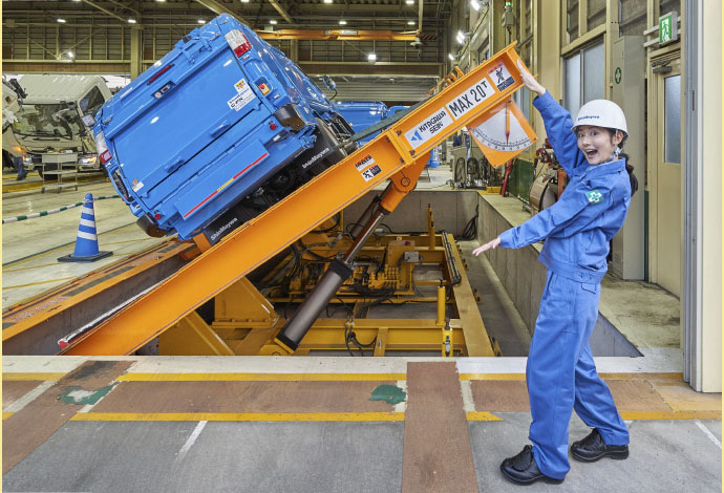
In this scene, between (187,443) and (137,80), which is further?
(137,80)

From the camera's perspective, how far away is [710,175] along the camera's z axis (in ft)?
10.5

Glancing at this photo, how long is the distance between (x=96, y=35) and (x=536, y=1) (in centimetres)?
2894

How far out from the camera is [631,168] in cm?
262

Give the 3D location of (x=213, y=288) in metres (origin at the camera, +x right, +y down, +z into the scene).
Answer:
(-1.25, 0.36, 4.65)

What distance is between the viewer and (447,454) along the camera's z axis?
107 inches

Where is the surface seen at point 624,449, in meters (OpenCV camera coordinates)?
(1.27, 0.98, 2.69)

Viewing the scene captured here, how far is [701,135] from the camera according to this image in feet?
10.5

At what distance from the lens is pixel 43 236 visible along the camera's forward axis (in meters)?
9.52

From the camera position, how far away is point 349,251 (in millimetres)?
5660

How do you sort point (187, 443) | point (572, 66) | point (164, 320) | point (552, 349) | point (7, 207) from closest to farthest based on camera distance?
point (552, 349) < point (187, 443) < point (164, 320) < point (572, 66) < point (7, 207)

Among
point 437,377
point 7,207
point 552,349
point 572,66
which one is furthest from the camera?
point 7,207

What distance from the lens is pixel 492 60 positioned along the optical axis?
4.61m

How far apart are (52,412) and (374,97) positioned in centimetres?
3139

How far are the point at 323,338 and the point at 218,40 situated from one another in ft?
10.9

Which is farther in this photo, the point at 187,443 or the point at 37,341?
the point at 37,341

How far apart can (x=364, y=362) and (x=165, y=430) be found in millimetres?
1372

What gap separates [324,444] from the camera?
9.45ft

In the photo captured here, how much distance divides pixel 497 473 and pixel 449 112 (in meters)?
3.07

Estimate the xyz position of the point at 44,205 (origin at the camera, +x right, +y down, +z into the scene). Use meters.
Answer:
(-7.63, -1.00, 13.33)

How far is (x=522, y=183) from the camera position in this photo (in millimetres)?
11422

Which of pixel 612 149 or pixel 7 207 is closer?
pixel 612 149

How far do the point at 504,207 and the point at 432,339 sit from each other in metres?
4.96
